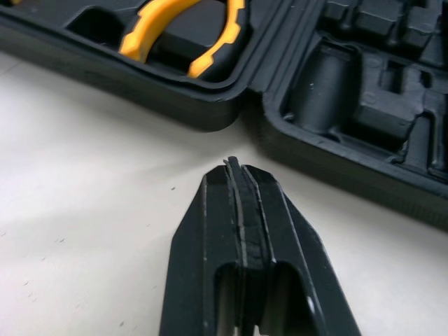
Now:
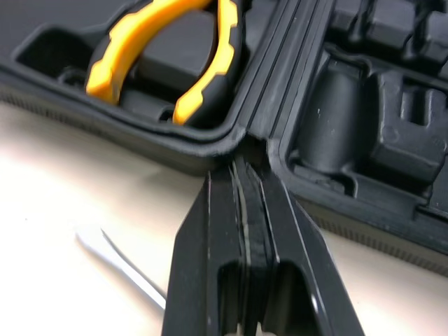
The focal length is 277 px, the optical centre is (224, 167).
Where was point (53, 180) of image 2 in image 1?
hidden
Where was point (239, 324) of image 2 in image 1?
on the gripper
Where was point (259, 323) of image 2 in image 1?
on the gripper
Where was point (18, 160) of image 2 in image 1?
[176, 155]
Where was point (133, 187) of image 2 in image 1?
hidden
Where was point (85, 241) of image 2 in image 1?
hidden
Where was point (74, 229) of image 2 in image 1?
hidden
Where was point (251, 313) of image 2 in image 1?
on the gripper
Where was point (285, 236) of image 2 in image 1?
on the gripper
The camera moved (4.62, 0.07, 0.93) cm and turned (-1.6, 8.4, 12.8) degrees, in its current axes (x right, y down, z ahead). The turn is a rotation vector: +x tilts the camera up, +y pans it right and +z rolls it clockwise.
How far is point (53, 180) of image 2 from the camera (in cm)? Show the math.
In image 1: hidden, so can't triangulate
Estimated depth ≈ 11.4 cm
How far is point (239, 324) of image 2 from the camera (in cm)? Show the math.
In image 1: it moves with the camera, so can't triangulate
Estimated depth ≈ 6.1 cm
